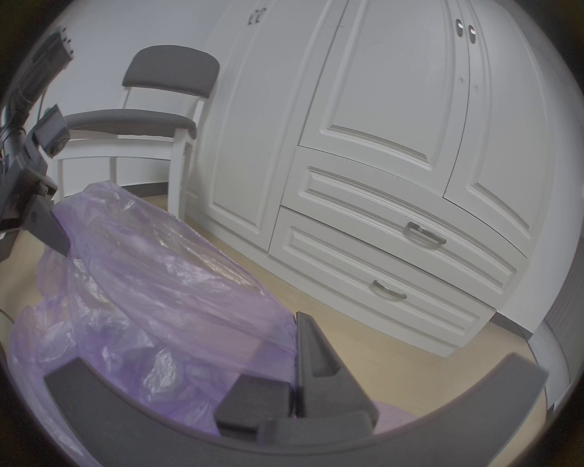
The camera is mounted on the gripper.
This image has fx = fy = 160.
As for pixel (x=211, y=150) and pixel (x=158, y=203), the farther away is pixel (x=158, y=203).
The image puts pixel (x=197, y=206) at a depth of 700 millimeters.
The distance from the camera to pixel (x=241, y=248) comes out to 630 millimeters.
The distance from the camera to pixel (x=206, y=210) is 668 millimeters.
The actual distance between pixel (x=158, y=203) and pixel (x=241, y=248) is close to 709 millimeters.
The distance from the camera to pixel (x=192, y=156) comes out to 639 millimeters.
The range from the camera to pixel (x=205, y=176) is 623 millimeters.
Measured in 3D, the distance from pixel (x=206, y=210) to pixel (x=205, y=176) is 154 millimeters.
